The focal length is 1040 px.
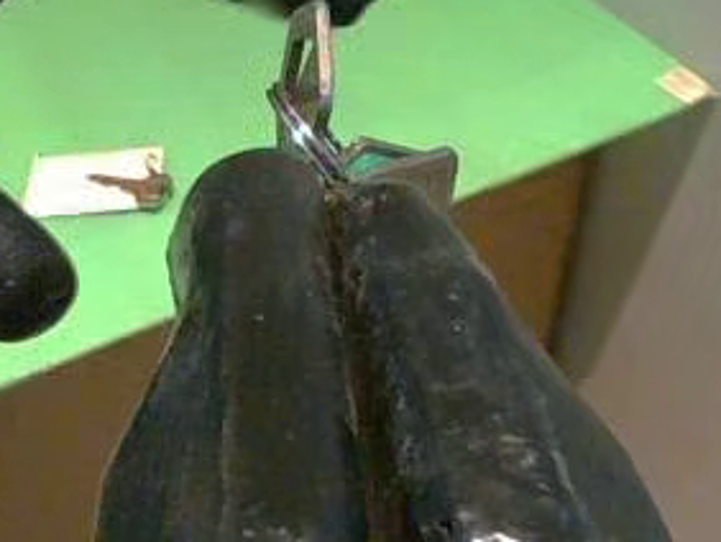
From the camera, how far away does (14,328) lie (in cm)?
11.8

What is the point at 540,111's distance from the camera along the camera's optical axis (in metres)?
0.641

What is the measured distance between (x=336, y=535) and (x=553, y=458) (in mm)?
14

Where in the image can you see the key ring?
(308, 95)

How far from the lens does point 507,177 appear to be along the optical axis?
0.603 m

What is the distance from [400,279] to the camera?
0.244 feet

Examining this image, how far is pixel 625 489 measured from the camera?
0.067 metres

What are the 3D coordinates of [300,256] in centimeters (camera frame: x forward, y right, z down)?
(7.6, -0.5, -0.1)

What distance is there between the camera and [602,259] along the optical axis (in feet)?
2.703

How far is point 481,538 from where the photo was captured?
61 mm

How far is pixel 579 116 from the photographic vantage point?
0.638 metres

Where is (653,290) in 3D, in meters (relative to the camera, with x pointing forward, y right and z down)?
(0.802, 0.213, 0.012)

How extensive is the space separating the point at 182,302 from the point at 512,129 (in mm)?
569
